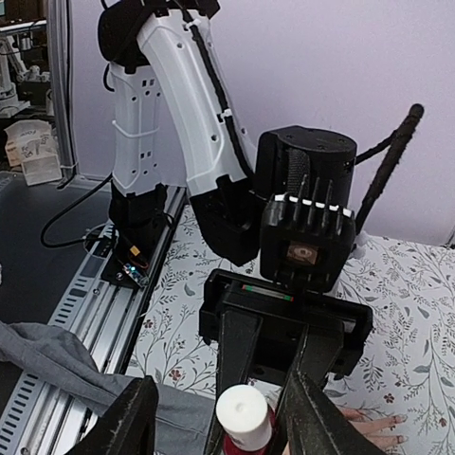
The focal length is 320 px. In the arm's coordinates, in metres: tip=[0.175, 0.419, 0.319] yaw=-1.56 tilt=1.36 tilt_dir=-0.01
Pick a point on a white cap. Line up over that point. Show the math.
White cap: pixel (243, 409)
Spot straight below the gripper: (219, 390)
Gap right in the picture ≈ 0.007 m
Gap up in the picture ≈ -0.009 m
Picture right, in the arm's axes = (cos(yaw), sin(yaw)) = (cos(-1.56), sin(-1.56)) = (0.011, -1.000)
Picture up, in the arm's axes = (-sin(yaw), cos(yaw)) = (1.000, 0.011)
Move = gap right × picture right + gap up × picture up = 0.007 × (0.011, -1.000) + (-0.009) × (1.000, 0.011) = (-0.009, -0.007) m
Target = tip + move = (0.175, 0.419) + (-0.009, -0.007) = (0.166, 0.412) m
Distance to move = √((-0.009)² + (-0.007)²) = 0.011 m
Lined up already (within 0.02 m)? 0.011 < 0.02, so yes
